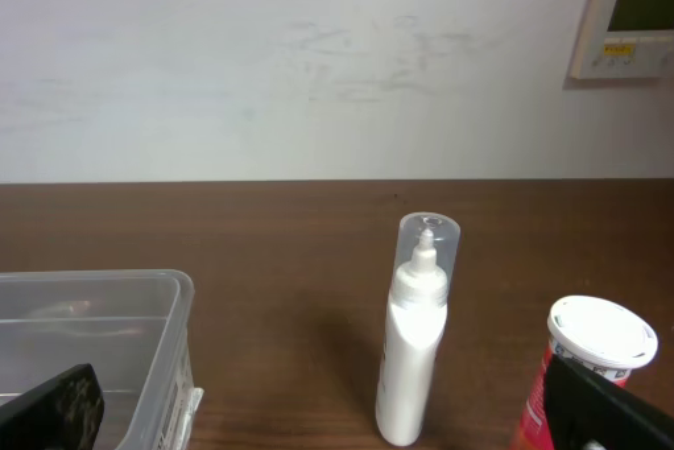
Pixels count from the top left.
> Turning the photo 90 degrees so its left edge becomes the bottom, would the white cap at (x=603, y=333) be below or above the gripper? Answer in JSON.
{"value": "above"}
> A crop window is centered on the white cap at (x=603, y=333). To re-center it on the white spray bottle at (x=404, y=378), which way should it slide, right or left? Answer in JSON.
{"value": "left"}
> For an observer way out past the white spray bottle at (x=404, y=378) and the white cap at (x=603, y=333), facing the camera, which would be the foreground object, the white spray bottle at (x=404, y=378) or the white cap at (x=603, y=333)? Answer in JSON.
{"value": "the white spray bottle"}
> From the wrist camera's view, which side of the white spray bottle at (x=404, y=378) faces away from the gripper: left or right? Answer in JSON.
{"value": "right"}
